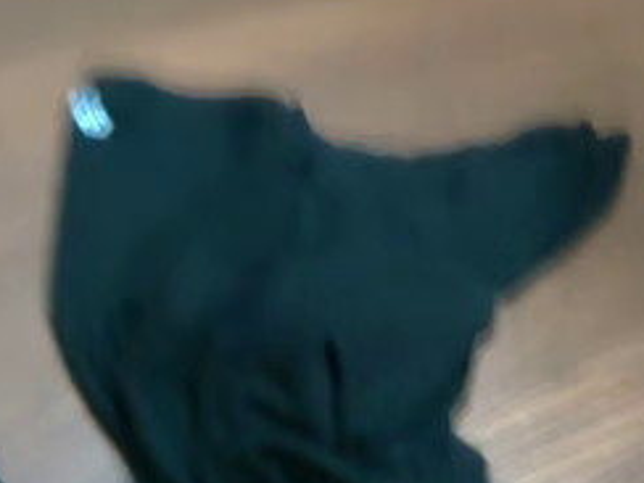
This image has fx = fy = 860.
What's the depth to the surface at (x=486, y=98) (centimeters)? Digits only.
62.0
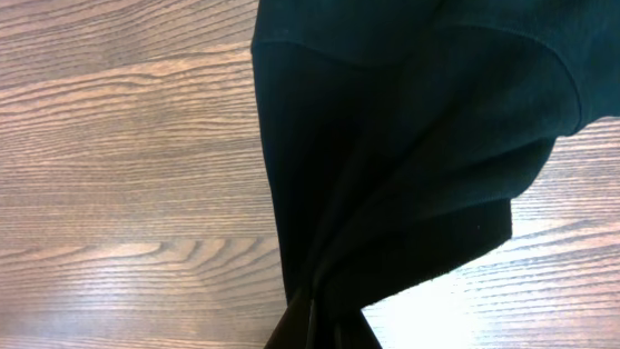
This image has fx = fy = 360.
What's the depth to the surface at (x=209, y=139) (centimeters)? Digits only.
30.2
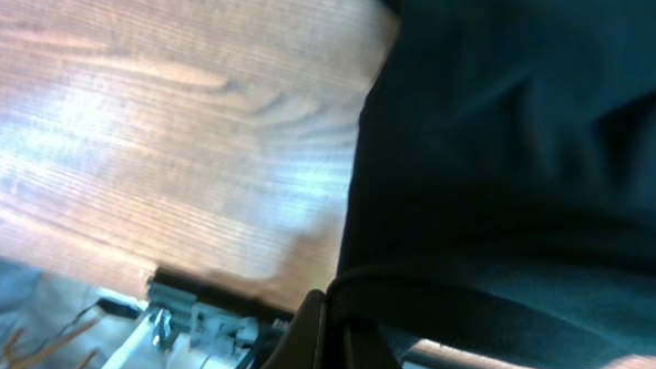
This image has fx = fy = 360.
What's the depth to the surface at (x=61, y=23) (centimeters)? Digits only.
26.3
